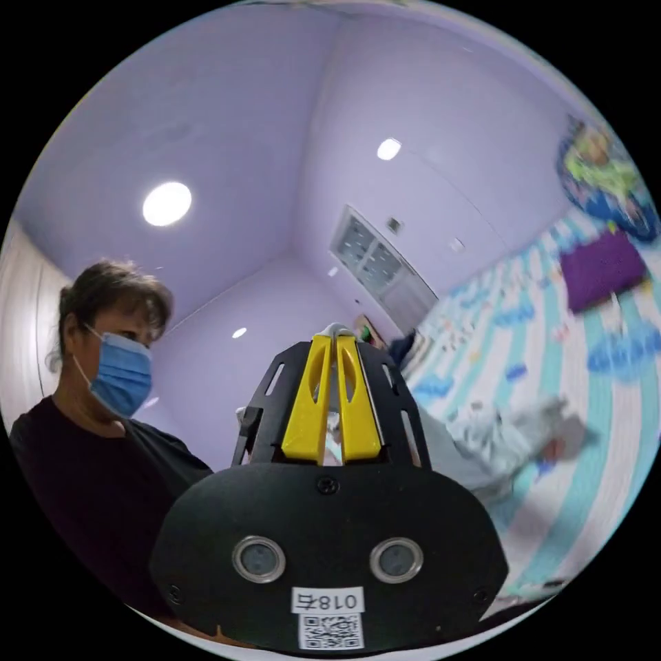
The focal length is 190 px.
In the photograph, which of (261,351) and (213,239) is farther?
(261,351)

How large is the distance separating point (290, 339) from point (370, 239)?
201.1 centimetres

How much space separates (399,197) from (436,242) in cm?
53.6

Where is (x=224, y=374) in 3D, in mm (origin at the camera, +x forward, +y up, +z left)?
(2830, -601, 1756)

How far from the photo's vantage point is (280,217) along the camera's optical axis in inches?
106.56

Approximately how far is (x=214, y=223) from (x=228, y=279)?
1.229m

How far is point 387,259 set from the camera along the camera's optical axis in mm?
2081

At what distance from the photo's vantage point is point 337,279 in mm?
3162

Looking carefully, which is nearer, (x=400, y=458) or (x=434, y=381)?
(x=400, y=458)

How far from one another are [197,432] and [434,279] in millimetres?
3905

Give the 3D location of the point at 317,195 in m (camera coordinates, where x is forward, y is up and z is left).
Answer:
(2.172, 1.876, 0.212)

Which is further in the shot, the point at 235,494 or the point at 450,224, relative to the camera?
the point at 450,224

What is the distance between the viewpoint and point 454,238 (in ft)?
4.355

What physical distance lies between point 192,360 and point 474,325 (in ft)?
12.162

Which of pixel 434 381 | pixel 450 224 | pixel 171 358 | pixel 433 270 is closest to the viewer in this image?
pixel 434 381

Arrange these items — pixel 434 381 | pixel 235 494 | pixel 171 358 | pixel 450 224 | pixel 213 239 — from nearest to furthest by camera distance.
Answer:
1. pixel 235 494
2. pixel 434 381
3. pixel 450 224
4. pixel 213 239
5. pixel 171 358

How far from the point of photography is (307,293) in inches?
139.45

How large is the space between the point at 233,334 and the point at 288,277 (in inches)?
58.06

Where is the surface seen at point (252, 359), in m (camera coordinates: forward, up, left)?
(2.996, -0.358, 1.318)

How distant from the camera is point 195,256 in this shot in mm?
2203

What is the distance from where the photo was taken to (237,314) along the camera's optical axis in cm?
319.6

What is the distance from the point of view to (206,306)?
3.121 m

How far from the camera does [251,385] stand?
2848 mm
